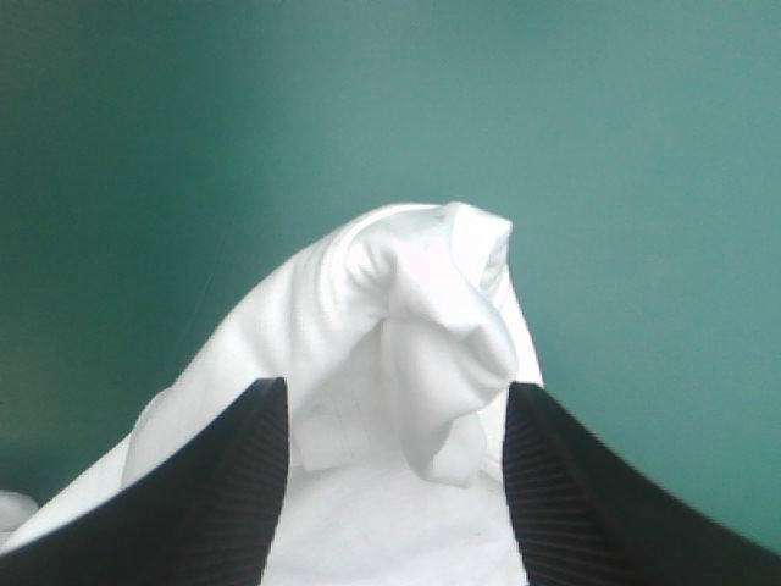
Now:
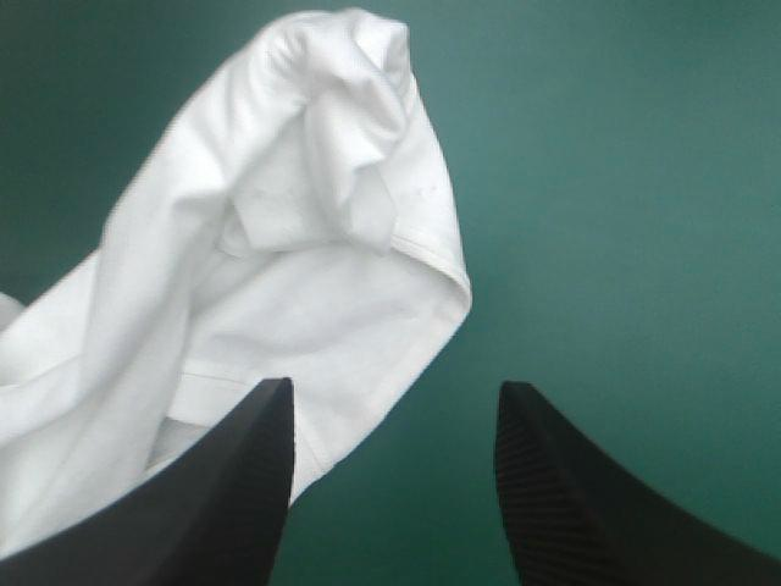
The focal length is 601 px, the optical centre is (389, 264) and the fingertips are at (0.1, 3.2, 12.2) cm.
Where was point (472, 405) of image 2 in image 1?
out of view
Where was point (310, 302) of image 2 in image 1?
[368, 522]
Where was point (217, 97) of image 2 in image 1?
[276, 304]
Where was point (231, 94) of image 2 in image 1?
[294, 306]
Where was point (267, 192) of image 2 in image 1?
[329, 406]
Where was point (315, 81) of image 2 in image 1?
[404, 310]
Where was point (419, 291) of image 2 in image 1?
[500, 511]
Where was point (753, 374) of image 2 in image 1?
out of view
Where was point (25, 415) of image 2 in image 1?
out of view
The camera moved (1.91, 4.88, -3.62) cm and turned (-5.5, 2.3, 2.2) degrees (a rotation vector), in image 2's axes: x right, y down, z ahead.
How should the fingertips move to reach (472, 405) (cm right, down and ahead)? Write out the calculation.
Match in image 1: out of view, so can't triangulate
Estimated depth ≈ 24.8 cm
Right of the camera = (x − centre x) × depth / focal length = (472 − 389) × 24.8 / 601 = 3.4 cm
Down from the camera = (y − centre y) × depth / focal length = (405 − 264) × 24.8 / 601 = 5.8 cm
Offset = (right, down, depth) − fingertips = (3.4, 5.8, 24.8) − (0.1, 3.2, 12.2) = (3.3, 2.6, 12.6) cm
Between the fingers? no
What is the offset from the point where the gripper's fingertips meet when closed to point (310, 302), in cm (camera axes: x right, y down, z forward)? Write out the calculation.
Match in image 1: (368, 522)
Lens distortion: small
With the camera's turn undone = (368, 522) rotated by (5.5, -2.3, -2.2) degrees = (353, 458)
Parallax in y = 458 − 302 = 156 px
Pixels from centre = 458 − 264 = 194 px
Depth = (focal length × move down − pixels from centre × move ahead) / parallax = (601 × 4.88 − 194 × (-3.62)) / 156 = (2932.88 − (-702.28)) / 156 = 3635.16 / 156 = 23.3 cm
Right of the camera = (x − centre x) × depth / focal length = (310 − 389) × 23.3 / 601 = -3.1 cm
Down from the camera = (y − centre y) × depth / focal length = (302 − 264) × 23.3 / 601 = 1.5 cm
Offset = (right, down, depth) − fingertips = (-3.1, 1.5, 23.3) − (0.1, 3.2, 12.2) = (-3.2, -1.7, 11.1) cm
Between the fingers? no
